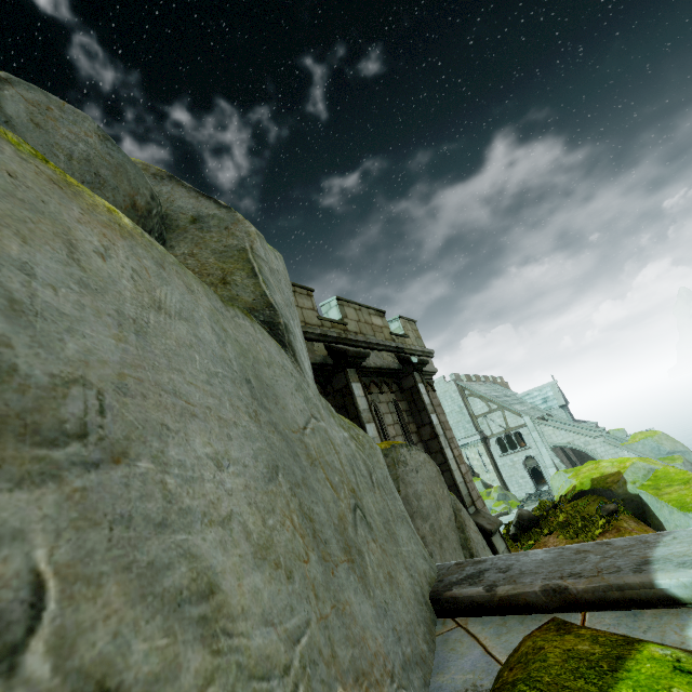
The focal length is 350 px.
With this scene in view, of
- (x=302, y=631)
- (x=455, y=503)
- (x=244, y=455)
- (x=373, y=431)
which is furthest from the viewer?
(x=373, y=431)

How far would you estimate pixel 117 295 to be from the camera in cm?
120

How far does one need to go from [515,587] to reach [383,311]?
29.7 ft

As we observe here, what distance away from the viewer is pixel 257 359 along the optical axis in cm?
213

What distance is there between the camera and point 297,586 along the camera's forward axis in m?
1.20

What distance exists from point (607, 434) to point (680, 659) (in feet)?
140

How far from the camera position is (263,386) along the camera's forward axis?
2.01 m

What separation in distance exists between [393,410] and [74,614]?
8.72m

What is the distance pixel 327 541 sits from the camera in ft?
5.33

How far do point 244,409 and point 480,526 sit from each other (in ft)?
27.9

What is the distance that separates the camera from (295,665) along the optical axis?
0.97 metres

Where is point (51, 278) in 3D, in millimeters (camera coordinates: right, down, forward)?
(-833, -191, 978)

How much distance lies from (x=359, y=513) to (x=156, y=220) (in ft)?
9.78

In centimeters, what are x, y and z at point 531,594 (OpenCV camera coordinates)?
(115, 154, 215)

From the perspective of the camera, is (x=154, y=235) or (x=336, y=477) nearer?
(x=336, y=477)

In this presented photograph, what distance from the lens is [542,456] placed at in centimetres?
3372

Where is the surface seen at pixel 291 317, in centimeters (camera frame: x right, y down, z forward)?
(-60, -31, 378)

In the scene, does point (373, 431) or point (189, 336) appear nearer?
point (189, 336)

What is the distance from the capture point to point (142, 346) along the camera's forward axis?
3.84ft

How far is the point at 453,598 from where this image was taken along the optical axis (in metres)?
2.44

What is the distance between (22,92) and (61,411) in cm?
282

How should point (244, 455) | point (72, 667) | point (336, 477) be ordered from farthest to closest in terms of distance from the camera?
point (336, 477) → point (244, 455) → point (72, 667)

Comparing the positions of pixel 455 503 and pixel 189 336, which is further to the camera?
pixel 455 503
